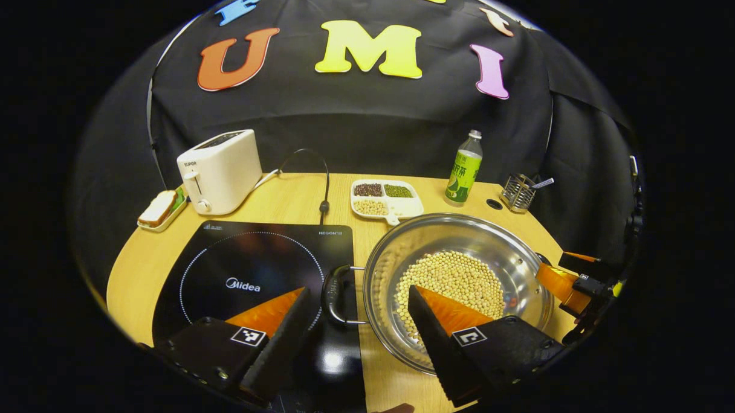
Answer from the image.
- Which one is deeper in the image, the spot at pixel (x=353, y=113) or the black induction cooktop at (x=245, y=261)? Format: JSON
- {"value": "spot at pixel (x=353, y=113)"}
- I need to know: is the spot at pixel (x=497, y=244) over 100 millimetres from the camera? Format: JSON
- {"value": true}
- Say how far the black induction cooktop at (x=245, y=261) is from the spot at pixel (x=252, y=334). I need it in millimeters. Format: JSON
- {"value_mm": 168}
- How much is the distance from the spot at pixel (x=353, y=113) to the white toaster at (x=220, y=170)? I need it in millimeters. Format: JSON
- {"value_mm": 429}
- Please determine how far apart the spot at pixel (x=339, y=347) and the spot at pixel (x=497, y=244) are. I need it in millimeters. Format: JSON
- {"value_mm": 270}
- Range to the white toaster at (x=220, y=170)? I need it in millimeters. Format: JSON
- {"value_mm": 287}
